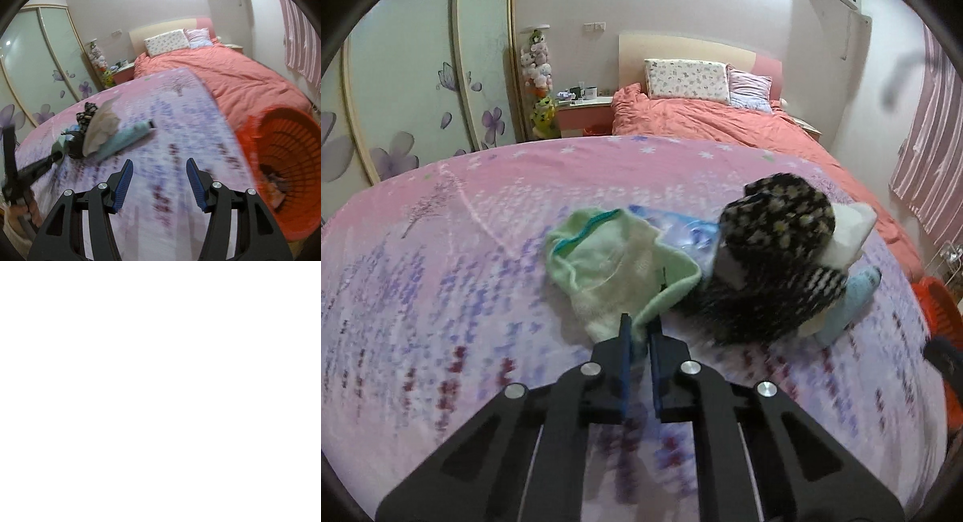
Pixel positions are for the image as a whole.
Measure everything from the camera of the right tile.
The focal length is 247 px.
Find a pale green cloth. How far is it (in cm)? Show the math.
Location: (618, 273)
Edge pixels: (573, 310), (653, 226)
Apparent span = √((653 - 573)² + (310 - 226)²) = 116 px
Actual span ≈ 6.5 cm
Depth = focal length × actual span / apparent span = 247 × 6.5 / 116 = 13.8 cm
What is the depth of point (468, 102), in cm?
94.8
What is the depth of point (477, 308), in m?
0.142
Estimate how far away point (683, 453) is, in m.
0.093
